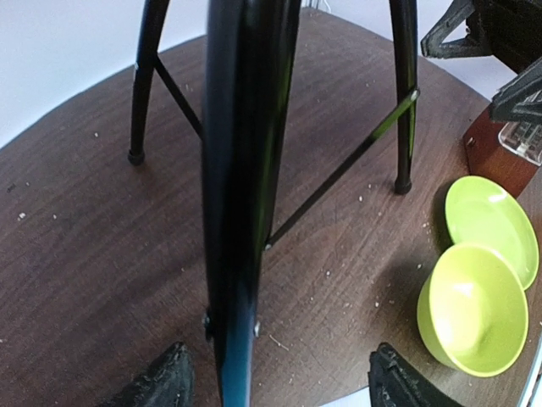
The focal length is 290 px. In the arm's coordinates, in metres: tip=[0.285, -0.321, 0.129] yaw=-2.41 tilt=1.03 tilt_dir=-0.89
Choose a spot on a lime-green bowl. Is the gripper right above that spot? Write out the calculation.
Lime-green bowl: pixel (472, 314)
Where the gripper would land: (268, 372)
Error right in the image ≈ 0.189 m
Error up in the image ≈ 0.034 m
Image right, in the arm's axes = (cos(yaw), sin(yaw)) = (cos(-2.41), sin(-2.41)) = (-0.744, -0.668)
Image up, in the arm's axes = (-sin(yaw), cos(yaw)) = (0.668, -0.744)
Move = error right × image right + error up × image up = 0.189 × (-0.744, -0.668) + 0.034 × (0.668, -0.744) = (-0.118, -0.152) m
Target = tip + move = (0.285, -0.321) + (-0.118, -0.152) = (0.167, -0.473) m
Distance to move = √((-0.118)² + (-0.152)²) = 0.192 m
Lined up (within 0.02 m)? 0.192 ≥ 0.02, so no
